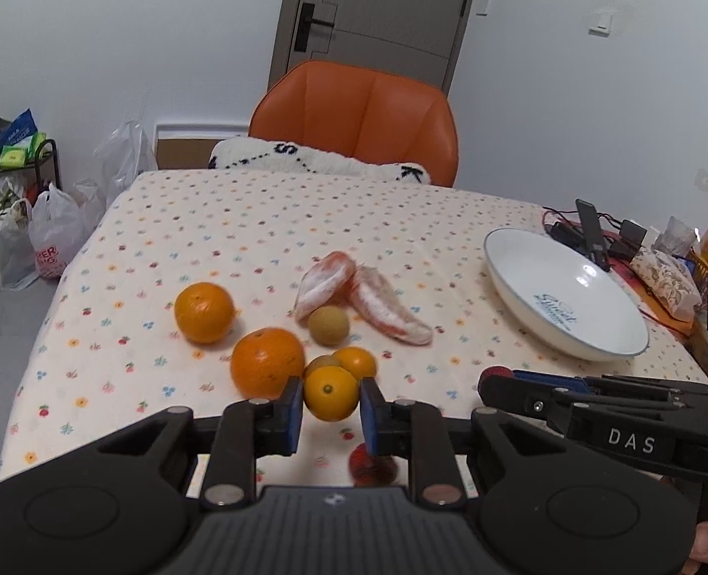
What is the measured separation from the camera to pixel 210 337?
8.50 inches

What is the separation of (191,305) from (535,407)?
0.654 feet

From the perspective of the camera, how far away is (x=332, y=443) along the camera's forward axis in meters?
0.19

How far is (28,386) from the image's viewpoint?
157 mm

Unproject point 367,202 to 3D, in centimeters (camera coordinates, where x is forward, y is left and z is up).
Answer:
(47.4, -1.8, 11.0)

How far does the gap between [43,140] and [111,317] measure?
63.70 inches

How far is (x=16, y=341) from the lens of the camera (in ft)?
2.98

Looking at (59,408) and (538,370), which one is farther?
(538,370)

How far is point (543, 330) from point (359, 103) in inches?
28.98

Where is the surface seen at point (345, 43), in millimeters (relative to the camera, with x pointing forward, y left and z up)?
(1428, 25, 1107)

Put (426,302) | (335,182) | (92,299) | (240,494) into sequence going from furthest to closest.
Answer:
(335,182) > (426,302) > (92,299) > (240,494)

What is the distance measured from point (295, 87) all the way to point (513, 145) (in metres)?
0.97

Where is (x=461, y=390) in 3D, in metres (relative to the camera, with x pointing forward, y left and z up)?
(0.243, -0.075, -0.071)

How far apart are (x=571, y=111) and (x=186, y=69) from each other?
153.8 cm

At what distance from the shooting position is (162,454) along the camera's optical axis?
0.221 ft

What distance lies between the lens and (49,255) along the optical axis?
41.12 inches

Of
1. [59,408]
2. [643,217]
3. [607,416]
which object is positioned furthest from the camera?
[643,217]

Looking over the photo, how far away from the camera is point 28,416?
0.14m

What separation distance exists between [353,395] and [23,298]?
1.61 meters

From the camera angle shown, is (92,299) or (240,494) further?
(92,299)

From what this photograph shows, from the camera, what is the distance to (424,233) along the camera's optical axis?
433 mm

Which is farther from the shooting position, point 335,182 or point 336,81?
point 336,81

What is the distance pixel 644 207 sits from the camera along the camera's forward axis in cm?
82.8
